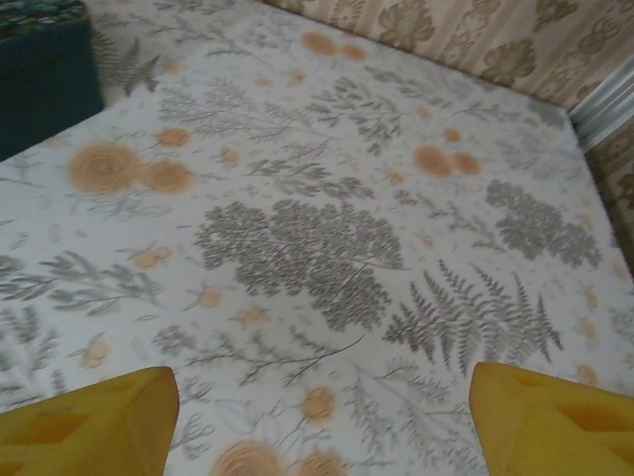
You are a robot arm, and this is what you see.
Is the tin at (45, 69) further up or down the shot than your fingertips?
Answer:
up
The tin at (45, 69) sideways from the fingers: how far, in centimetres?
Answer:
left 16.7 cm
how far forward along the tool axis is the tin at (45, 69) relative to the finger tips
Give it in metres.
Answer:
0.186 m
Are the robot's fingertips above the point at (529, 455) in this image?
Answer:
yes
